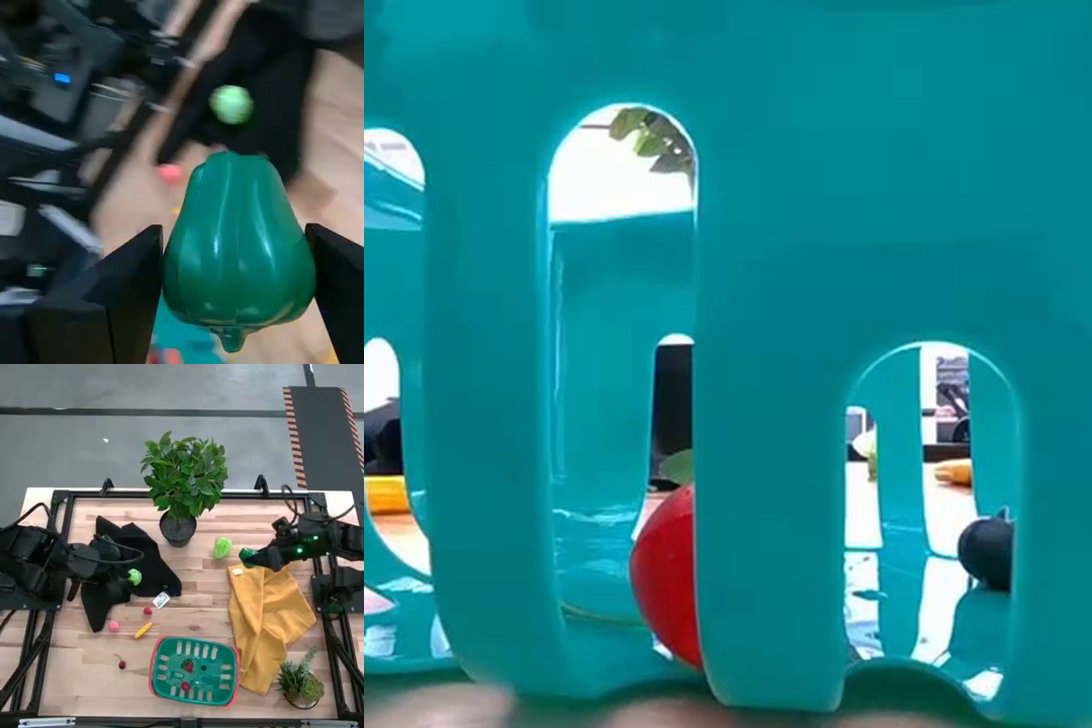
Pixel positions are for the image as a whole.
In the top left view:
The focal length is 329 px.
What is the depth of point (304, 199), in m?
0.372
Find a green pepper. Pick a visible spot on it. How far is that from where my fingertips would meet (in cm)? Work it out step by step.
Where the fingertips would meet: pixel (238, 238), depth: about 10.9 cm
Green pepper: pixel (238, 242), depth: about 8.7 cm
Ahead = object depth - fingertip depth = 8.7 - 10.9 = -2.2 cm
Right of the fingertips: about -0.2 cm
Down from the fingertips: about -0.3 cm
Distance = sqrt(ahead^2 + right^2 + down^2) = sqrt((-2.2)^2 + (-0.2)^2 + (-0.3)^2) = 2.2 cm
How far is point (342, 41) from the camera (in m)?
0.284
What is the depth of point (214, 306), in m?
0.085
